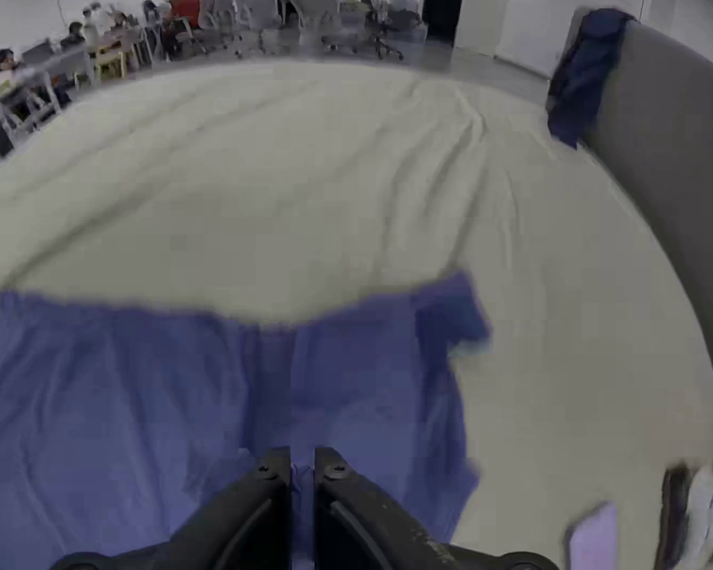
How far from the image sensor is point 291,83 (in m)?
0.678

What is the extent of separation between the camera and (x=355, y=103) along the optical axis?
1.967 feet

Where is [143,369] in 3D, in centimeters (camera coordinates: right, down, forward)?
(-18.3, 7.0, 21.1)

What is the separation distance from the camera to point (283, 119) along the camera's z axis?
0.518 meters

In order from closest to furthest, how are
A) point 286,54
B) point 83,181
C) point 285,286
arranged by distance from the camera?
point 285,286
point 83,181
point 286,54

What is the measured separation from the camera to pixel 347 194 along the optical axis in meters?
0.382

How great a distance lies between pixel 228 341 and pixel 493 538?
10.86 inches

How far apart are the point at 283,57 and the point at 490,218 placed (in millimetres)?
3702

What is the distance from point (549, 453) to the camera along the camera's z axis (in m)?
0.213

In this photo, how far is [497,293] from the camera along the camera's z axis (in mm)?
312

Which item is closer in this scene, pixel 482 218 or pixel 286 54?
pixel 482 218

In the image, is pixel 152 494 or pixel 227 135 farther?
pixel 227 135

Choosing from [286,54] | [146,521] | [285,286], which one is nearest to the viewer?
[146,521]

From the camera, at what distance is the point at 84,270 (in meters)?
0.266

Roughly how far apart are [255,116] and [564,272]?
58.6 cm

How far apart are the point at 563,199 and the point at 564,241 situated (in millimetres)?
146

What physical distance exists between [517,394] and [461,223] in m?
0.218

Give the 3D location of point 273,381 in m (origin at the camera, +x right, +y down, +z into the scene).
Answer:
(-0.064, 0.075, 0.223)

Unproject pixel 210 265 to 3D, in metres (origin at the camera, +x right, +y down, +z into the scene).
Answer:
(-0.149, -0.023, 0.289)

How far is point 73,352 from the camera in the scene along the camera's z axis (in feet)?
0.674

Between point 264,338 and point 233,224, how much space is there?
15.7cm

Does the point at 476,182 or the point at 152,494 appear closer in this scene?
the point at 152,494

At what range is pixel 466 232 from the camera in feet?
1.200
